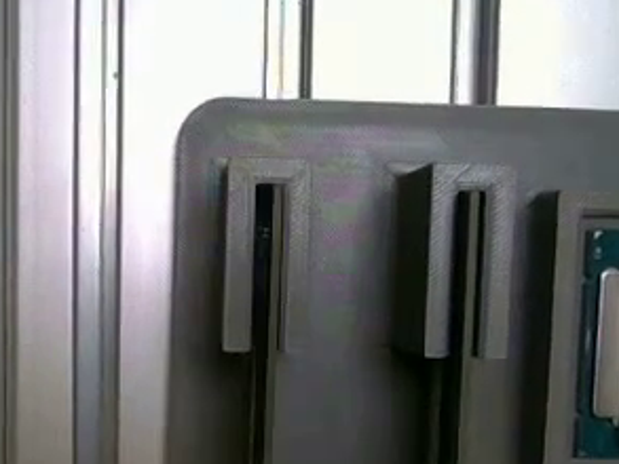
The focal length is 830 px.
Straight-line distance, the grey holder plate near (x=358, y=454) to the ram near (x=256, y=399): 0.025 meters.
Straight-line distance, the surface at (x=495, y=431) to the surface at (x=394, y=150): 0.062 meters.
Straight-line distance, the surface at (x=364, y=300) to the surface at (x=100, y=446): 0.064 meters.
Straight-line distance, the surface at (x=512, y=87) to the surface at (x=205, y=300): 0.079 meters.
